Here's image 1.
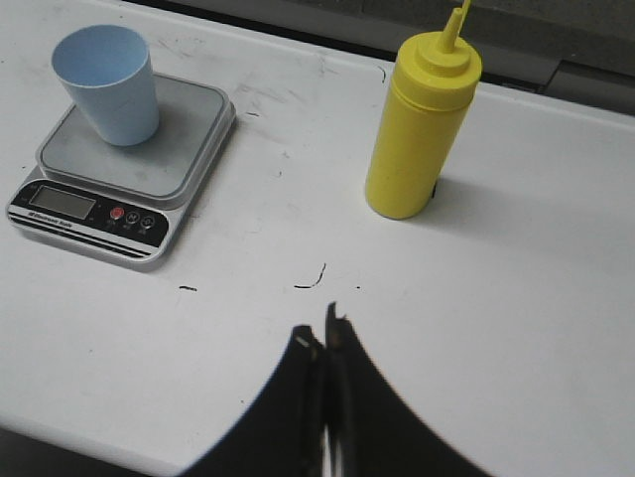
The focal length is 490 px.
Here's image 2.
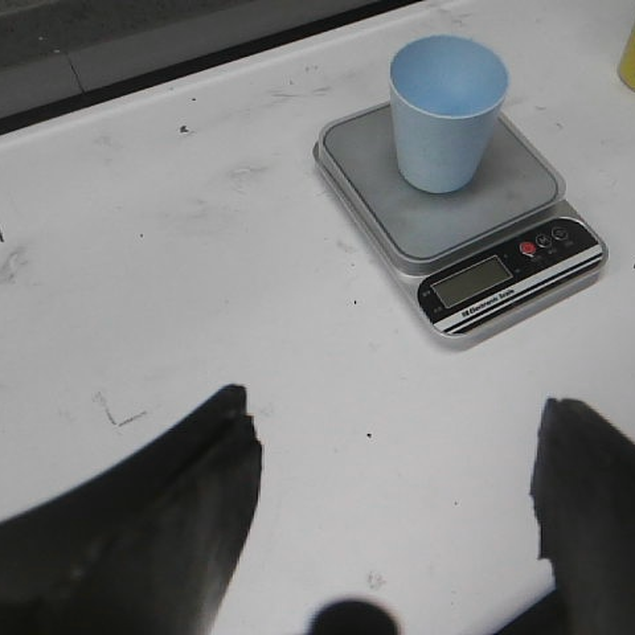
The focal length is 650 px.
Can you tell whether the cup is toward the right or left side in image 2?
Right.
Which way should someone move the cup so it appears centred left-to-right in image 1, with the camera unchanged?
Right.
